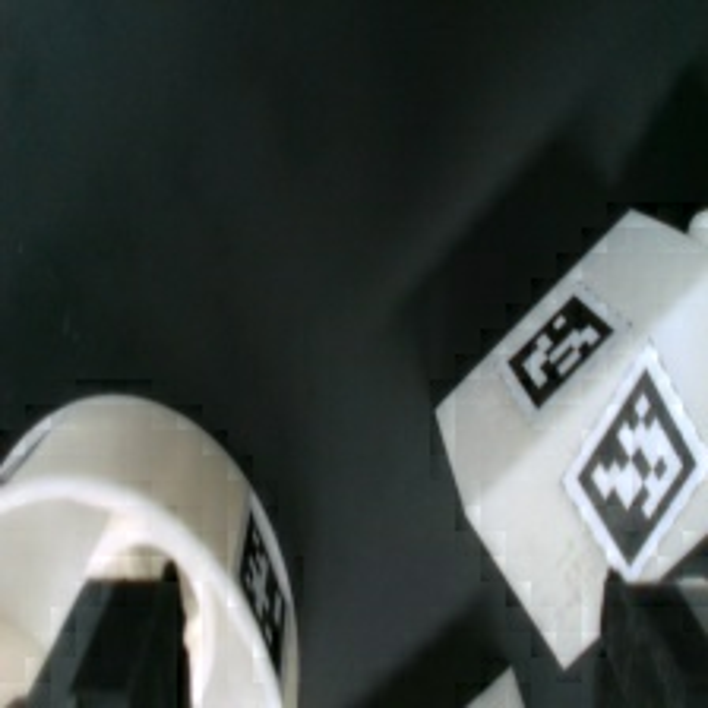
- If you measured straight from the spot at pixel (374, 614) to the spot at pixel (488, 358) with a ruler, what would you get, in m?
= 0.057
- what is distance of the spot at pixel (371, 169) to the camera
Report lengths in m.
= 0.133
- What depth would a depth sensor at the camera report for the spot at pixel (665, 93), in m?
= 0.134
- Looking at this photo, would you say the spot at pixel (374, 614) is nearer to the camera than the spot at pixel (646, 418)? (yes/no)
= no
